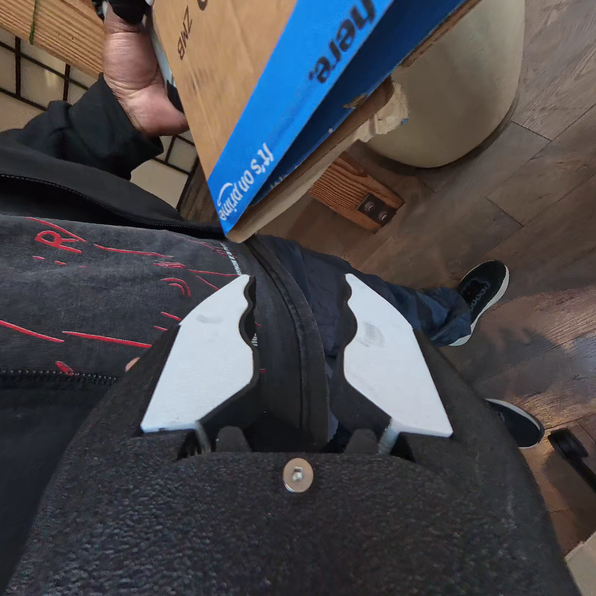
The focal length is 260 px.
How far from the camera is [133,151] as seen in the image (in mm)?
297

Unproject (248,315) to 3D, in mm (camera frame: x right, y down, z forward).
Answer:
(-19, 7, 99)

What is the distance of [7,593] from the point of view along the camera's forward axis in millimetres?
40

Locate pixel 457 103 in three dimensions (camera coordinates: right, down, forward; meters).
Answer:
(0.447, -0.546, 0.719)

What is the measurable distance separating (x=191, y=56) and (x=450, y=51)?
28.50 inches

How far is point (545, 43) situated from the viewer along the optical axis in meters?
0.835

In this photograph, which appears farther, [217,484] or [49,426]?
[49,426]

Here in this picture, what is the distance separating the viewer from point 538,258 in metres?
0.768

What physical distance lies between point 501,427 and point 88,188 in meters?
0.325

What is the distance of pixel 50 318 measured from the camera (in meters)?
0.150

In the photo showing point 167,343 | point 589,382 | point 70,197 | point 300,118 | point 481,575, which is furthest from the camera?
point 589,382

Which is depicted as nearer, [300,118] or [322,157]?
[300,118]

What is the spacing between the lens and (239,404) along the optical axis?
0.069 m

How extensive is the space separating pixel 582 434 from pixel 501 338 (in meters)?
0.277

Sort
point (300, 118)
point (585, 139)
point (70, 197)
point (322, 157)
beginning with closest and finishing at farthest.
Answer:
point (300, 118)
point (322, 157)
point (70, 197)
point (585, 139)

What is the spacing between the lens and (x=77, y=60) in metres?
0.547

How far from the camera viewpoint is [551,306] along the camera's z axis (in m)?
0.731

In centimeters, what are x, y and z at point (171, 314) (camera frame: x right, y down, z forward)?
(-9.4, 1.2, 18.9)

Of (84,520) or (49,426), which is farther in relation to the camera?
(49,426)

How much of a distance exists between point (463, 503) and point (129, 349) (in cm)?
17.8

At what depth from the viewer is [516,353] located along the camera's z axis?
30.46 inches

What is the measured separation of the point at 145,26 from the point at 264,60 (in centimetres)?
22.9

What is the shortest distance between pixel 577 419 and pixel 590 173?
665 mm
